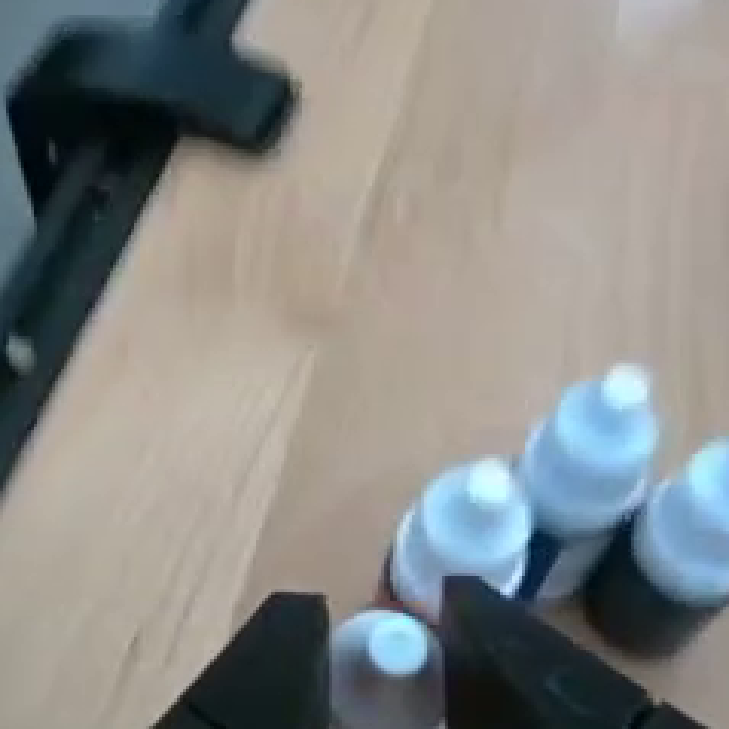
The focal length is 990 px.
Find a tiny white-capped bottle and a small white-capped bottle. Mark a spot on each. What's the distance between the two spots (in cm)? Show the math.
Tiny white-capped bottle: at (468, 523), depth ≈ 12.2 cm
Small white-capped bottle: at (590, 446), depth ≈ 13.4 cm
Difference in the image plane ≈ 2.1 cm
Depth difference = 13.4 - 12.2 = 1.2 cm
Straight-line distance = √(difference in the image plane² + depth difference²) = √(2.1² + 1.2²) = 2.4 cm
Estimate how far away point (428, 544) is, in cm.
12.7
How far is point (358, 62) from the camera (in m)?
0.239
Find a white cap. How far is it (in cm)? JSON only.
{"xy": [718, 513], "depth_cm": 13.0}
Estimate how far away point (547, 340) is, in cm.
19.4
